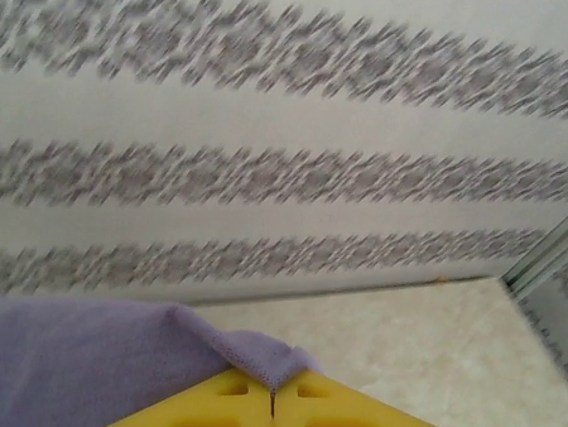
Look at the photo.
camera to pixel (289,163) distance pls
(Unit: centimetres) Answer: about 47.2 centimeters
What is the Euclidean distance between pixel (420,384) and pixel (500,215)? (Unit: centimetres) Answer: about 24.9 centimeters
Does pixel (484,43) or pixel (429,240) sit farther from the camera? Answer: pixel (429,240)
Between pixel (332,216) and pixel (429,240), what's the distance? (Unit: centimetres) Answer: about 18.2 centimeters
